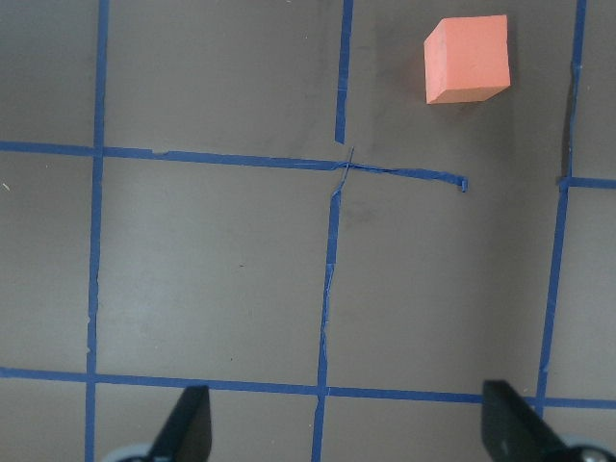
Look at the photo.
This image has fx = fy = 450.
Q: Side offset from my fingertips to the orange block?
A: right 125 millimetres
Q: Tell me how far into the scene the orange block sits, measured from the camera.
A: approximately 395 millimetres
